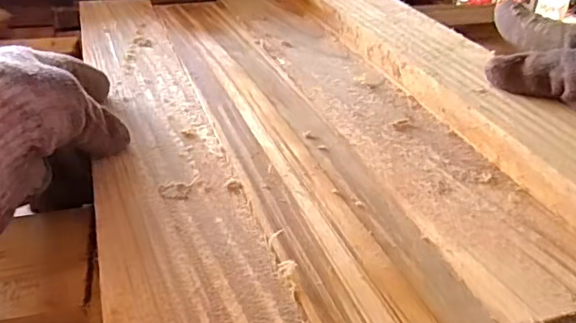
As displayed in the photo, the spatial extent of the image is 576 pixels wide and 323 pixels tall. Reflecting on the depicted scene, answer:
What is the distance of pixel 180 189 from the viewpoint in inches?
10.58

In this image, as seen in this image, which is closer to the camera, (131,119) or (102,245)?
(102,245)

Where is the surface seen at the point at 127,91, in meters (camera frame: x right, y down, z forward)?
(-0.114, -0.049, 0.368)

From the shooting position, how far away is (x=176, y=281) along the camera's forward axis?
0.698ft

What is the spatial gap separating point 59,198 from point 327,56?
256mm

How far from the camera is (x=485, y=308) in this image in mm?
214

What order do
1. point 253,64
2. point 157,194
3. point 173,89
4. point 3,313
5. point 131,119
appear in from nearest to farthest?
point 3,313 → point 157,194 → point 131,119 → point 173,89 → point 253,64

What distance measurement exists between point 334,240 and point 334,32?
303mm

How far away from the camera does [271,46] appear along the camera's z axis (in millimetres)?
463

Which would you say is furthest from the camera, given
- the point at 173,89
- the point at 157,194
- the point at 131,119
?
the point at 173,89

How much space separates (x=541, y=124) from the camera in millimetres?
319

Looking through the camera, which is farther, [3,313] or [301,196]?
[301,196]

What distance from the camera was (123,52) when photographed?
434mm

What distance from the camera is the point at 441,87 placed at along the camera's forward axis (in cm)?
35.9

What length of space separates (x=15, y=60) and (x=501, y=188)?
0.836 ft

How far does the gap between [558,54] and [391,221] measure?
0.17 meters

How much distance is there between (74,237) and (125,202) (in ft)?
0.10

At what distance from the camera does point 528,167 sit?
29.2 centimetres

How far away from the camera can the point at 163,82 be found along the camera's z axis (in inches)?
15.16

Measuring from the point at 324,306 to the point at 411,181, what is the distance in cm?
11.0

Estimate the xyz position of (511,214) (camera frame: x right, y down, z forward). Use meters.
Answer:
(0.112, 0.027, 0.273)

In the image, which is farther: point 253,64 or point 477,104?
point 253,64

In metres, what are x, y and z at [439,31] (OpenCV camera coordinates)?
(0.126, -0.109, 0.463)
